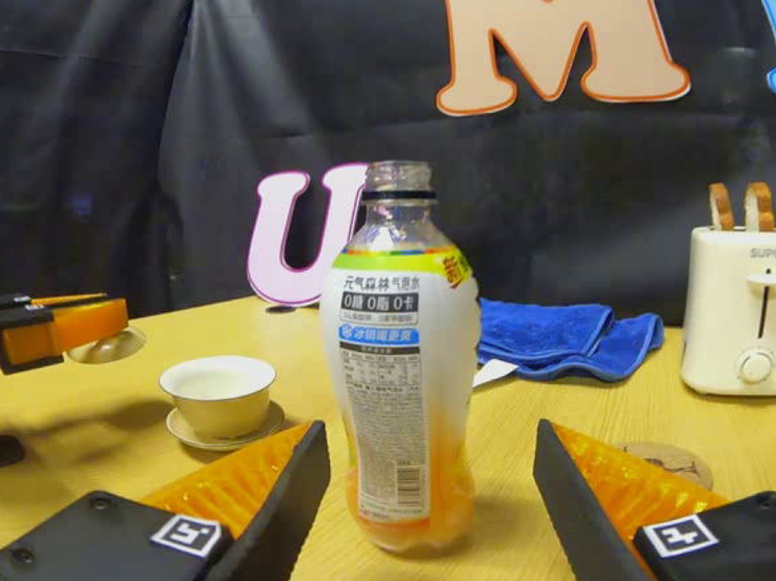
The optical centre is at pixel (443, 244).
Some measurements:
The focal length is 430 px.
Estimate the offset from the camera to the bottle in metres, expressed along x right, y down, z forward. (-0.014, 0.027, 0.146)
